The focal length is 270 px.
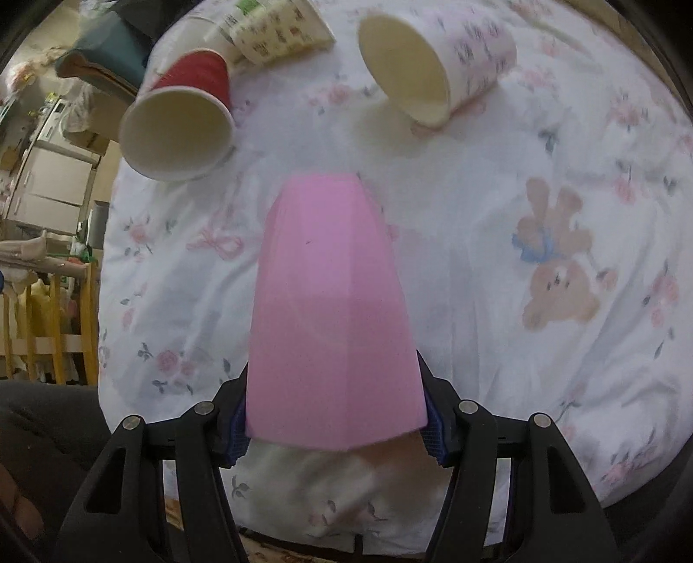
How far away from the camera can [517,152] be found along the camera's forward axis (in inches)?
4.31

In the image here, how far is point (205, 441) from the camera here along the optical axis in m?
0.06

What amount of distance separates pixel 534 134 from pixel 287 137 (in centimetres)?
16.1

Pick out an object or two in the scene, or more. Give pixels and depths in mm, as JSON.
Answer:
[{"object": "pink faceted cup", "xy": [331, 312], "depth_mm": 80}]

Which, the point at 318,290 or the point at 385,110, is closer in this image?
the point at 318,290

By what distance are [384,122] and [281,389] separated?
15.2cm

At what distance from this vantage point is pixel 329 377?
73mm

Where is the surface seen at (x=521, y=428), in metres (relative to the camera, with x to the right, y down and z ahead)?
(0.062, 0.047, 0.064)

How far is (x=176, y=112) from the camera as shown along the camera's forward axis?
12.4cm

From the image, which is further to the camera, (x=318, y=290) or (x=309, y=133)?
(x=309, y=133)

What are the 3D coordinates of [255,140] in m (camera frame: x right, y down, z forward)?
(-0.059, -0.107, 0.168)

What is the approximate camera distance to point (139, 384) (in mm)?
163

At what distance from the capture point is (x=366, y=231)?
9.5 centimetres

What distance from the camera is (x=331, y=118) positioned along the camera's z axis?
150mm

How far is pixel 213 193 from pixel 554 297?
221 millimetres

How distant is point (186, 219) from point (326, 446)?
0.19 m

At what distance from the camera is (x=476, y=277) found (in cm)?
11.2

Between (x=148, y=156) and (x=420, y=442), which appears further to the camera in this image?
(x=148, y=156)
